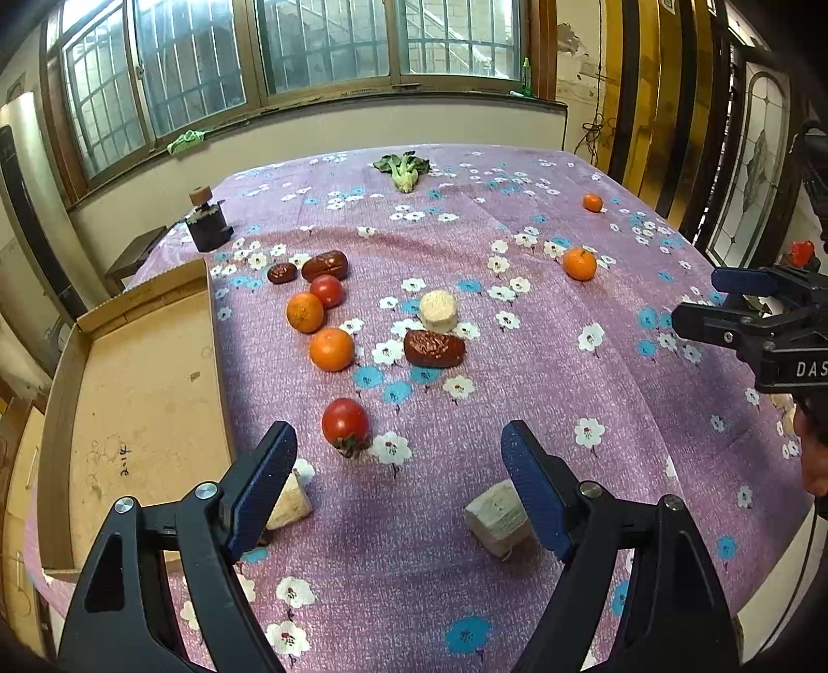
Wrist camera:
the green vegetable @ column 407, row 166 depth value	0.490 m
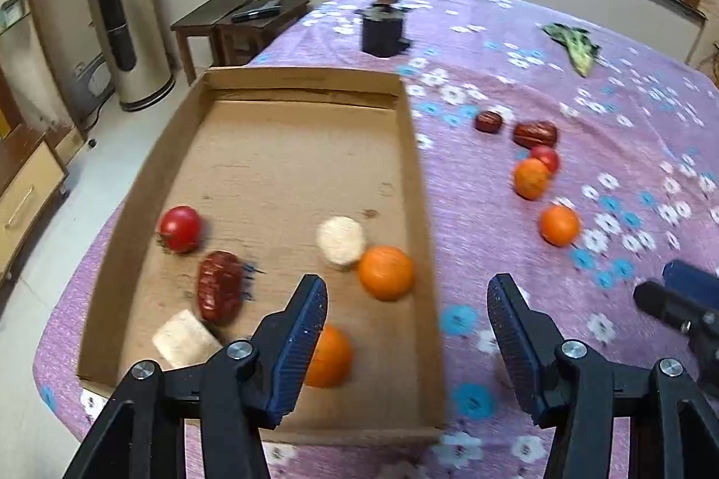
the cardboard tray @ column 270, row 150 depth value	0.281 m
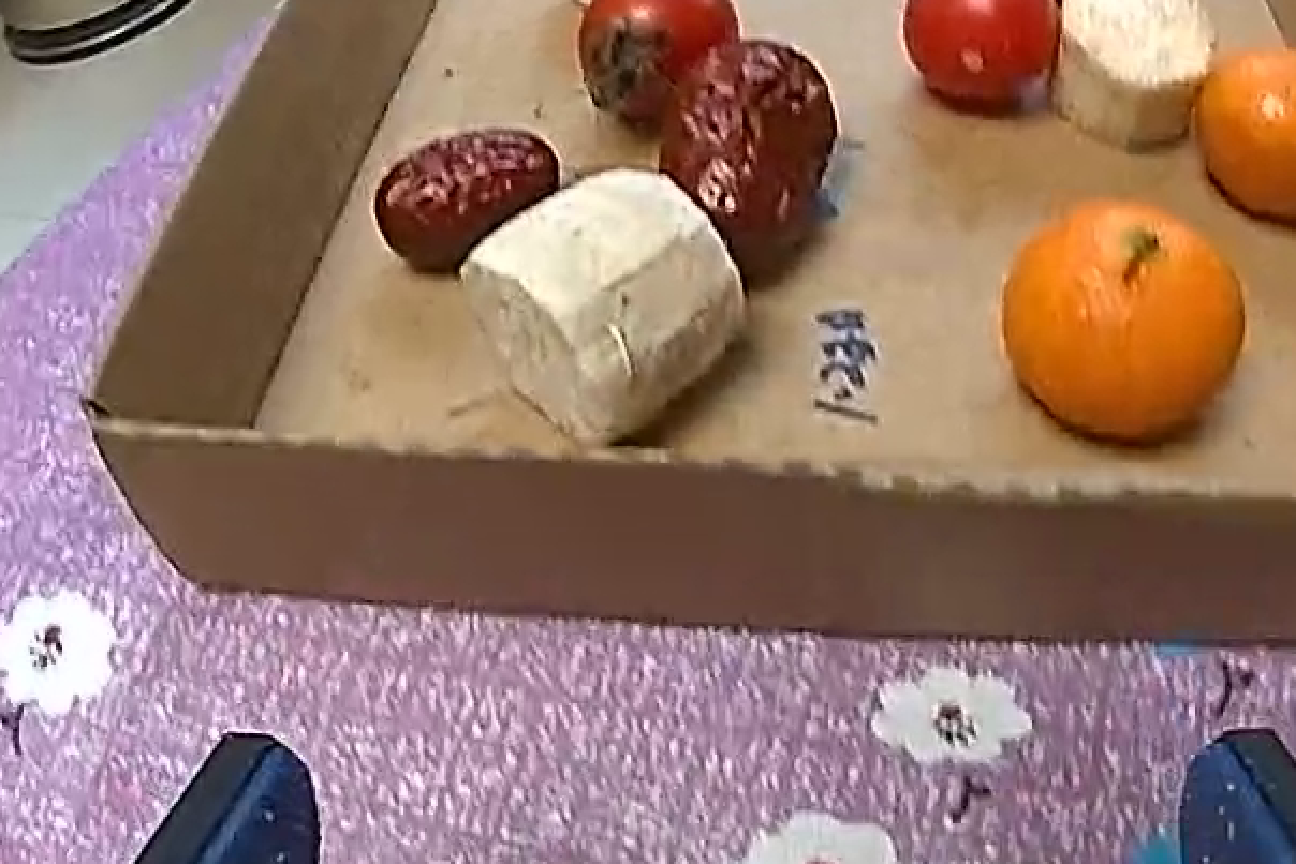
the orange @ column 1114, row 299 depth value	0.178 m
